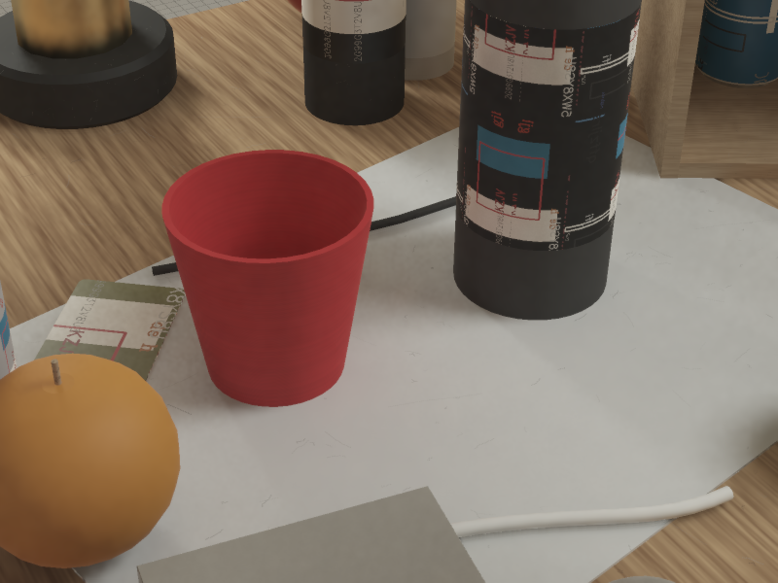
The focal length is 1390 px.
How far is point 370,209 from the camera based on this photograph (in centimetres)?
57.7

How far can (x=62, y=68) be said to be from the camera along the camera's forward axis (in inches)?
31.18

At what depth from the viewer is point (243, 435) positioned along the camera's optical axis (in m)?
0.590

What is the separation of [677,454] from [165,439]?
0.711 ft

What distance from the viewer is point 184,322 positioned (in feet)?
2.148

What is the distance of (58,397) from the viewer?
49.5 centimetres

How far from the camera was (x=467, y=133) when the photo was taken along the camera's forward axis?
0.626 m

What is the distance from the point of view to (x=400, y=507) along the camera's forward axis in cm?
49.5

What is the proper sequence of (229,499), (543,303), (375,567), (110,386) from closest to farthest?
(375,567) < (110,386) < (229,499) < (543,303)

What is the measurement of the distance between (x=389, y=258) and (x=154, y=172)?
0.155 m

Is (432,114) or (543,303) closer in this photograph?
(543,303)

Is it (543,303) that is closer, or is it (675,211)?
(543,303)

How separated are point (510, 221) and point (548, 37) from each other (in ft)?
0.305

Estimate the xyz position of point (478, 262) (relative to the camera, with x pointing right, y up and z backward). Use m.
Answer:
(0.042, 0.014, -0.653)

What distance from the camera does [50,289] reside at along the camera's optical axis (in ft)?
2.224

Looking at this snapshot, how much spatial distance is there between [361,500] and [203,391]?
0.098 metres

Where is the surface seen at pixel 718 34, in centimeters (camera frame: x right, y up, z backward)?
(19.4, 15.1, -81.6)
